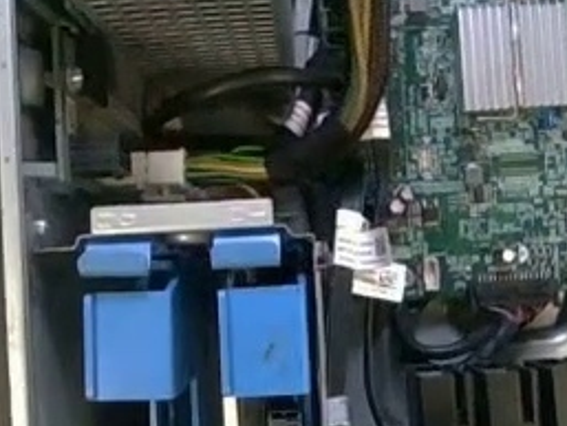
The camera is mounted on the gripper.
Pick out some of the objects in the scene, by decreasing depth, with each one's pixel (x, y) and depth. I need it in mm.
1. black cable bundle: [486, 334]; 336 mm
2. black cable bundle: [245, 82]; 268 mm

